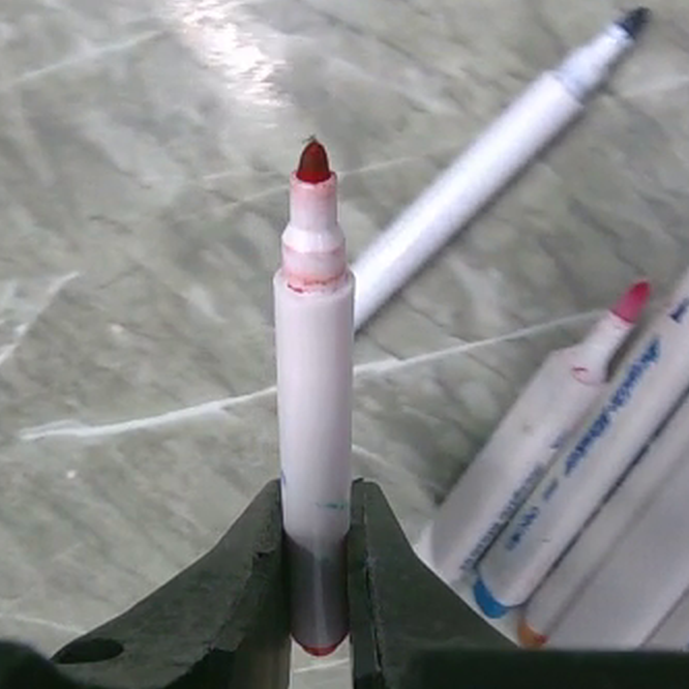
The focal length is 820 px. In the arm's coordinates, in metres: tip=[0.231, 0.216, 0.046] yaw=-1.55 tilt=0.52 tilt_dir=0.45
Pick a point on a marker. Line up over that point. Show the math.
Marker: pixel (549, 104)
Where the gripper would land: (365, 421)
Offset right in the picture: about 0.033 m
Offset up in the picture: about 0.067 m
Picture right, in the arm's axes = (cos(yaw), sin(yaw)) = (cos(-1.55), sin(-1.55)) = (0.021, -1.000)
Picture up, in the arm's axes = (-sin(yaw), cos(yaw)) = (1.000, 0.021)
Move = offset right * picture right + offset up * picture up = 0.033 * (0.021, -1.000) + 0.067 * (1.000, 0.021) = (0.068, -0.032) m
Goal = tip + move = (0.231, 0.216) + (0.068, -0.032) = (0.299, 0.184) m
Length of the move = sqrt(0.068^2 + (-0.032)^2) = 0.075 m
Lined up before moving (within 0.02 m)? 0.075 >= 0.02, so no
